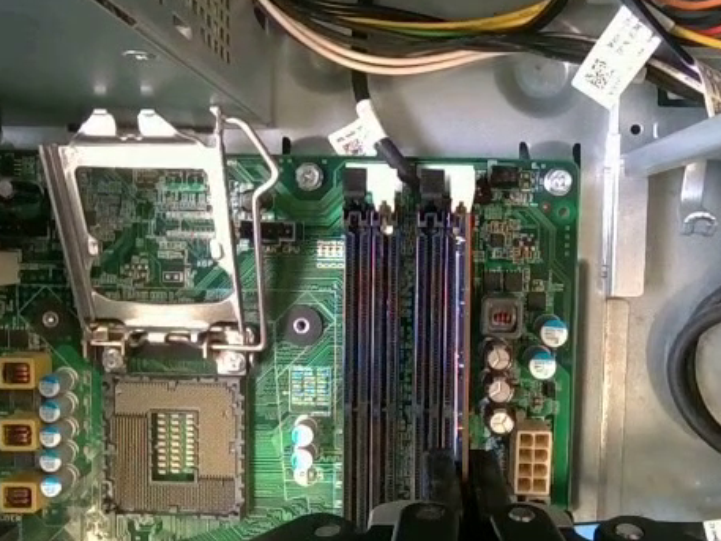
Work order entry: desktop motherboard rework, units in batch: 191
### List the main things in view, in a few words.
motherboard, processor socket, metal frame, memory slots, capacitors, cables, gripper

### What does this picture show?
It shows the inside of a computer case from above, with a green motherboard, an open processor socket, dark memory slots, cables, and black gripper fingers at the bottom edge.

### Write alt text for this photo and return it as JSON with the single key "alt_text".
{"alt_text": "Top-down view of a green computer motherboard in a metal case, with its processor socket open and a black gripper at the bottom edge"}

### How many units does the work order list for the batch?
The work order lists 191 units in the batch.

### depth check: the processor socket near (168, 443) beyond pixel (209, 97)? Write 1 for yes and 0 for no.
1

